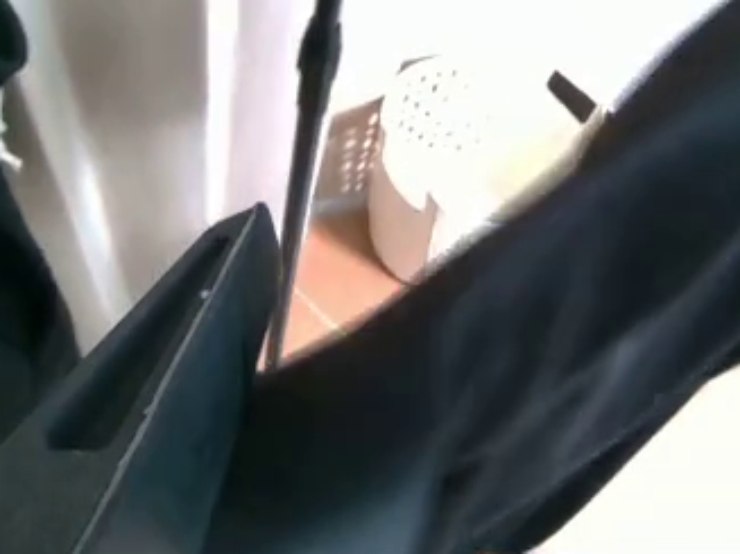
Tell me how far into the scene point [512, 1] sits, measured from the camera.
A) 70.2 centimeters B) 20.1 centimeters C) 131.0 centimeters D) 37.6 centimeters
C)
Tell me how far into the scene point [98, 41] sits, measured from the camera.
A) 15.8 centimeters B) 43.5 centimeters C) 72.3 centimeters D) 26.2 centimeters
C)
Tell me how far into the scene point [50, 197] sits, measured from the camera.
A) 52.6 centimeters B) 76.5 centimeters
B)
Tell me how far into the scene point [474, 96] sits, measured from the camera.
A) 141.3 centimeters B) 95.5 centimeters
A)
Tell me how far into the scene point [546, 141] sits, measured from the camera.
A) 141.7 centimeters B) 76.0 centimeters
A)
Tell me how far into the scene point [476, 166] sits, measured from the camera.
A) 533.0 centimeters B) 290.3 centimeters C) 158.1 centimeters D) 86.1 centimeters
C)
